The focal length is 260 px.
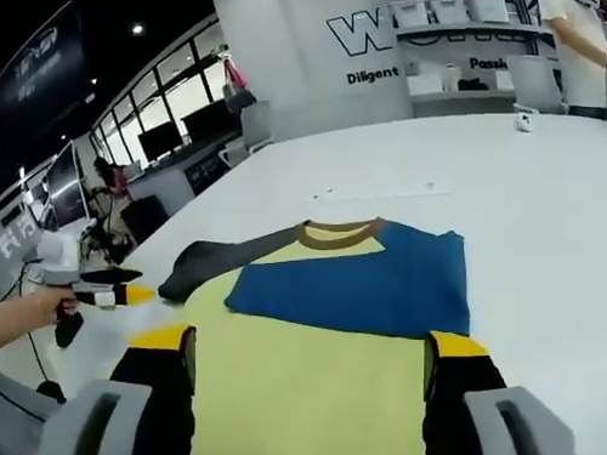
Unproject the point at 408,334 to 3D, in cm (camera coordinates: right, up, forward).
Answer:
(9.7, -10.0, 20.8)

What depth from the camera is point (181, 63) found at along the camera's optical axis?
3093mm

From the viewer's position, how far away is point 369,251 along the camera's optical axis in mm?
323

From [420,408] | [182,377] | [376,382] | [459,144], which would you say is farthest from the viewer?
[459,144]

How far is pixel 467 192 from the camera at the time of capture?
1.194 ft

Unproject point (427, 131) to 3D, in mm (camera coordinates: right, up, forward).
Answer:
(388, 295, 689)

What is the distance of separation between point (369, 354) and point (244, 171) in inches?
31.11

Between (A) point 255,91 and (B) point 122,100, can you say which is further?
(B) point 122,100

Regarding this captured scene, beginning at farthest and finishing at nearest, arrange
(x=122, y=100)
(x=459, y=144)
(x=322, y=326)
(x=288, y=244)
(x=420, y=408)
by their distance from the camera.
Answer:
1. (x=122, y=100)
2. (x=459, y=144)
3. (x=288, y=244)
4. (x=322, y=326)
5. (x=420, y=408)

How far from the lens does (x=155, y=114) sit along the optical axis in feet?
12.448

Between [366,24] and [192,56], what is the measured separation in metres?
2.643

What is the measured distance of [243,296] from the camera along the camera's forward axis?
322 millimetres

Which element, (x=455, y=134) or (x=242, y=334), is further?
(x=455, y=134)

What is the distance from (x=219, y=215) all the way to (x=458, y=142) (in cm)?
64.1

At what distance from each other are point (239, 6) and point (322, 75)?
1.217m

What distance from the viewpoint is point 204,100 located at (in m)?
3.342

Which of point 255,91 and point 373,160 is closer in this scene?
point 373,160

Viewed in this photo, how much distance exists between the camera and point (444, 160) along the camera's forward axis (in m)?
0.487

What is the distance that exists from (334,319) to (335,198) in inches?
11.08

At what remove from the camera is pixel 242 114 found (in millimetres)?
2290

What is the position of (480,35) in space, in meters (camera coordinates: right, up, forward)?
(1.694, 1.810, 1.469)

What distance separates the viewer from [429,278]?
0.248m

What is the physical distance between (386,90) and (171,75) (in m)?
3.388
